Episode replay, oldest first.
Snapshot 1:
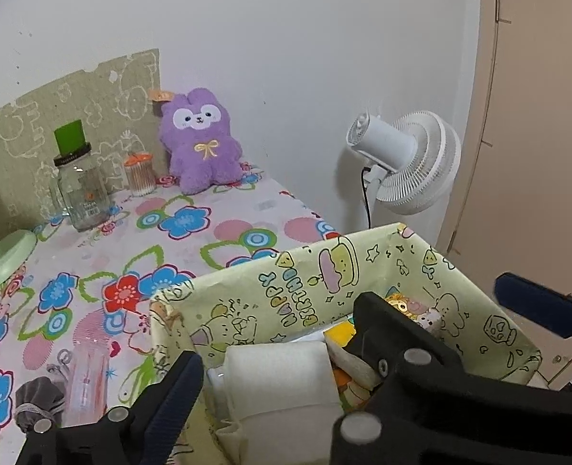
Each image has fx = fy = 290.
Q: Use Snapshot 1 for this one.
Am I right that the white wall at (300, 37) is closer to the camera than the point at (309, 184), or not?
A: yep
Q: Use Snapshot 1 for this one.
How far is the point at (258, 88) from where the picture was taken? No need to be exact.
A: approx. 61 cm
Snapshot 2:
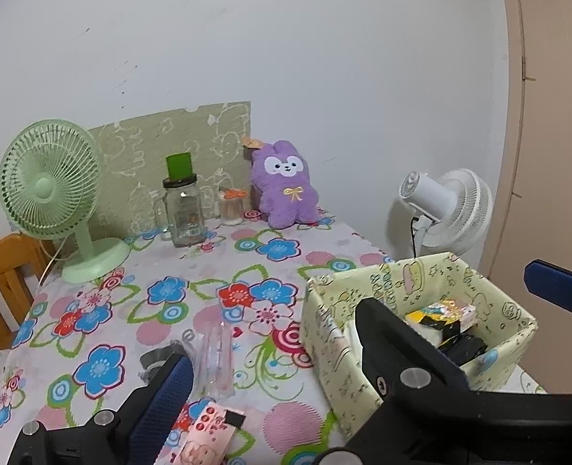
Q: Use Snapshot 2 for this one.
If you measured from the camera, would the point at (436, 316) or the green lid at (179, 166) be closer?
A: the point at (436, 316)
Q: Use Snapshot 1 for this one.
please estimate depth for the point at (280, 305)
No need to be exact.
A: approx. 20 cm
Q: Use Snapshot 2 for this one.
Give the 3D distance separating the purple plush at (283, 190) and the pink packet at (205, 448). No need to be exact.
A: approx. 52 cm
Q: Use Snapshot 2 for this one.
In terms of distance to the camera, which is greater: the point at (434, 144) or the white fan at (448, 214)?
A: the point at (434, 144)
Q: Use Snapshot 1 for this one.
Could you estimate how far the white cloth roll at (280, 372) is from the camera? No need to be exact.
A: approx. 16 cm
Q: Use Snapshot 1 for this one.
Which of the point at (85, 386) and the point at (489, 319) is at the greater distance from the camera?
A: the point at (85, 386)
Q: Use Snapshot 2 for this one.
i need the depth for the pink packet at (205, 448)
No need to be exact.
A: approx. 20 cm
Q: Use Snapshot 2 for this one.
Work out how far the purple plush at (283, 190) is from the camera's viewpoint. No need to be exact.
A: approx. 63 cm
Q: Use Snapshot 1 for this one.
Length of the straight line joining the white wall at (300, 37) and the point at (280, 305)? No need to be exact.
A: approx. 64 cm
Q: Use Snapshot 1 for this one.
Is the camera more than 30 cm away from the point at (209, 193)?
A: yep
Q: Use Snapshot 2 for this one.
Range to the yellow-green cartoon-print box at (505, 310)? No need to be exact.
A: approx. 23 cm
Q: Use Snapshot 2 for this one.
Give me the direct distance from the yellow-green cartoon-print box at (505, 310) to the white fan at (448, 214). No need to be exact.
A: approx. 58 cm
